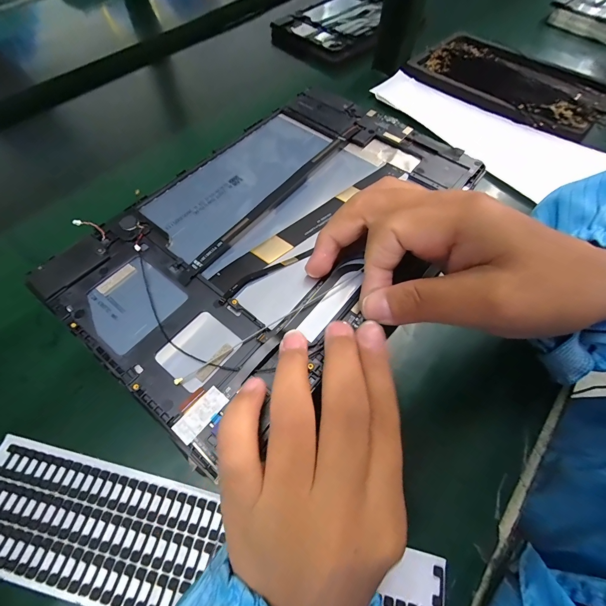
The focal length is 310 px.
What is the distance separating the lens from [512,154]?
1.432 ft

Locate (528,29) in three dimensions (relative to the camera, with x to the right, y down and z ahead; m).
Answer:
(0.439, -0.533, 0.611)

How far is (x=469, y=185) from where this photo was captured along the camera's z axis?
0.203 metres

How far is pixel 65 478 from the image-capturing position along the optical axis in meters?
0.213

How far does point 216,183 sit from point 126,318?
101 millimetres

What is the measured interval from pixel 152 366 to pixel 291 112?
20.1cm

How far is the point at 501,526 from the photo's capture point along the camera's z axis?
20.5 cm

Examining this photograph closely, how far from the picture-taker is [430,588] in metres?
0.189

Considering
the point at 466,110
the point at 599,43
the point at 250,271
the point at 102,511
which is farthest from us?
the point at 599,43

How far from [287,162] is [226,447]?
17.8 cm

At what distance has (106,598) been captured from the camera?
18.3 centimetres

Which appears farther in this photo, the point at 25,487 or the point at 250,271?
the point at 25,487

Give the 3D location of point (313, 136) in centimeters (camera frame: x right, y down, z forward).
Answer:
(0.8, -11.8, 22.3)

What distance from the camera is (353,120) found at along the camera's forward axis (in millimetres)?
227

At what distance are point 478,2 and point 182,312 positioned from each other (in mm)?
1013

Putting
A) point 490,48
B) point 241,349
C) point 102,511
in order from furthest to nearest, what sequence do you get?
1. point 490,48
2. point 102,511
3. point 241,349

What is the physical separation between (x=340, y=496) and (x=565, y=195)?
184 millimetres

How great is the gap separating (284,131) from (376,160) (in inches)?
2.73

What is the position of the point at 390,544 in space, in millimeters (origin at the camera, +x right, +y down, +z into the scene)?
(29, 79, 103)

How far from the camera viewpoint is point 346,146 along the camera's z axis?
21.8cm

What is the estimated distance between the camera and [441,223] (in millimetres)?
119

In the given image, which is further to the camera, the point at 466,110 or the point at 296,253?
the point at 466,110

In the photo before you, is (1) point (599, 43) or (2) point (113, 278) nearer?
(2) point (113, 278)
